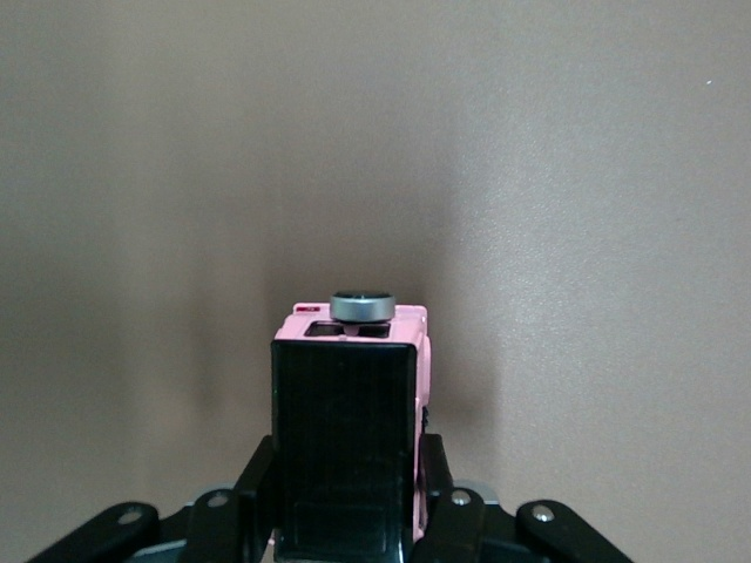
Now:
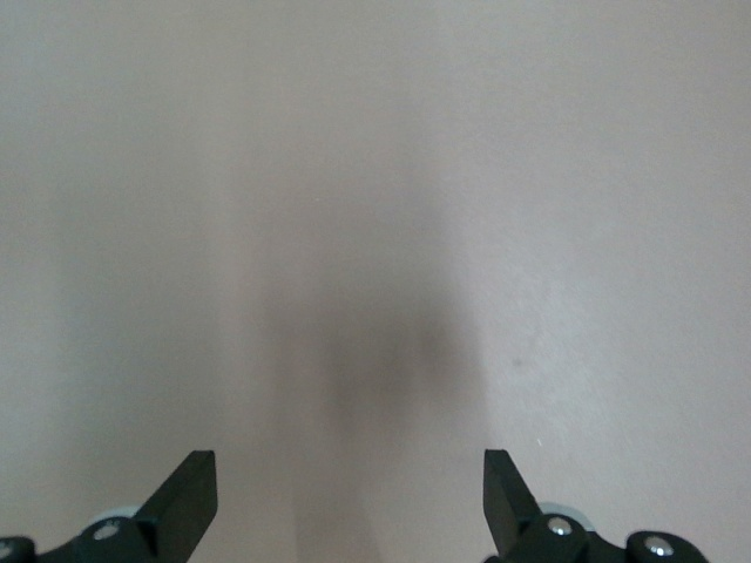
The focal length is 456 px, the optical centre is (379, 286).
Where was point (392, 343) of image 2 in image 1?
out of view
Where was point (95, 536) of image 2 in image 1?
on the gripper
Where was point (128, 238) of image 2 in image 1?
out of view
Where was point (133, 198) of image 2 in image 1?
out of view
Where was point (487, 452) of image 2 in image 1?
on the gripper
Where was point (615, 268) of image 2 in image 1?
out of view
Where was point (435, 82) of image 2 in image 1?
out of view
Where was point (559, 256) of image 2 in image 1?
out of view
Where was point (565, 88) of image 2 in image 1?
out of view
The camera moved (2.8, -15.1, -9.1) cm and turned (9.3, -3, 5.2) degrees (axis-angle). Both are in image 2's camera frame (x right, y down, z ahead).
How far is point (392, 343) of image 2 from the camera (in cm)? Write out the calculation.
Match in image 1: out of view, so can't triangulate
Estimated depth ≈ 27.4 cm
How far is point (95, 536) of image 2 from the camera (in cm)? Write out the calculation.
Match in image 1: it moves with the camera, so can't triangulate
Estimated depth ≈ 10.1 cm
